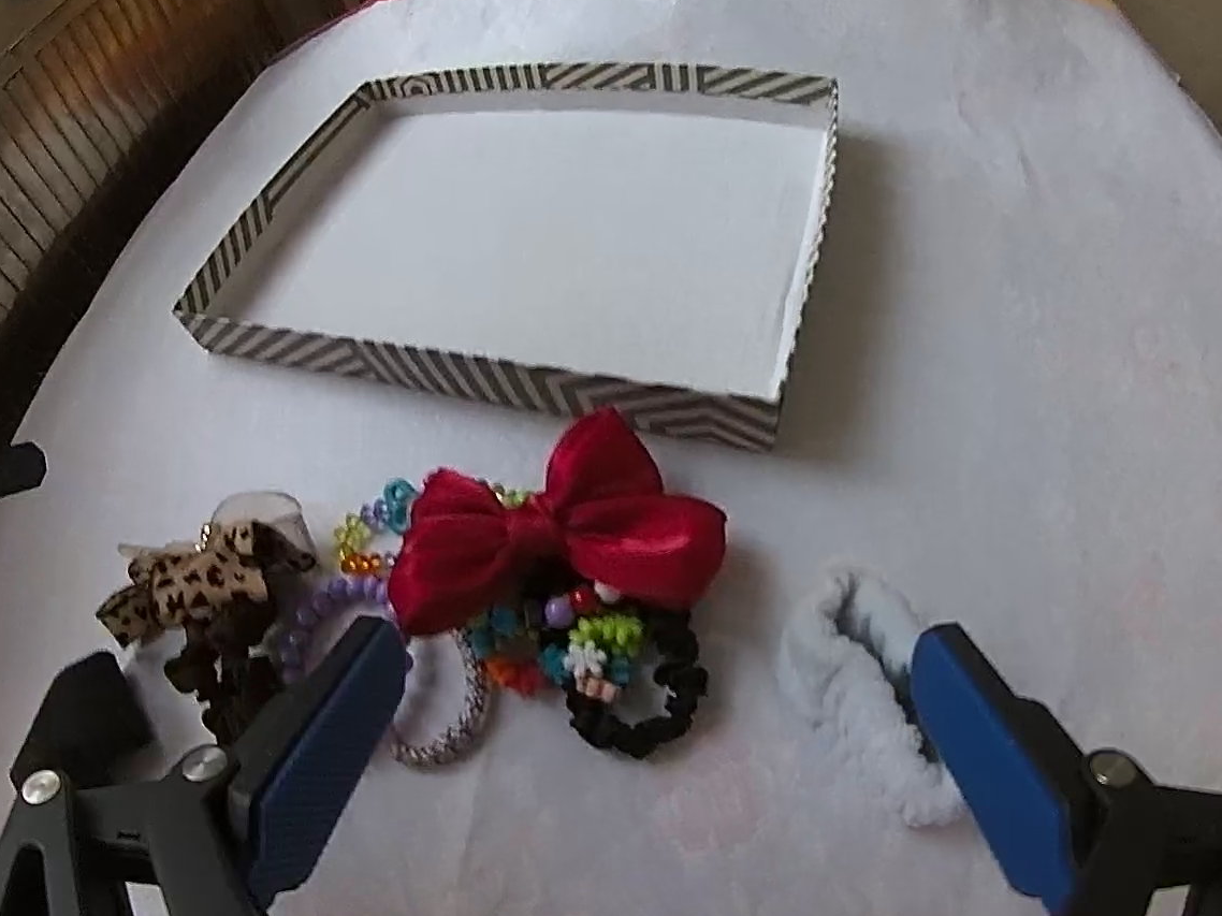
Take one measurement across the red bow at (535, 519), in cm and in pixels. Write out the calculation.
Physical size ~ 10.1 cm
Edge pixels: (406, 532), (706, 502)
Size in pixels = sqrt((706 - 406)**2 + (532 - 502)**2) = 301 px
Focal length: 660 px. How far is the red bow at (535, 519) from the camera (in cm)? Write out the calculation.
Depth = focal length * physical size / size in pixels = 660 * 10.1 / 301 = 22.1 cm
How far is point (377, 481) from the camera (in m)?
0.26
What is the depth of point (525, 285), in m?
0.30
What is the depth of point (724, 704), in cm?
20.2
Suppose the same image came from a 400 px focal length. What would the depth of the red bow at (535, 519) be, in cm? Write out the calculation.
Depth = focal length * physical size / size in pixels = 400 * 10.1 / 301 = 13.4 cm
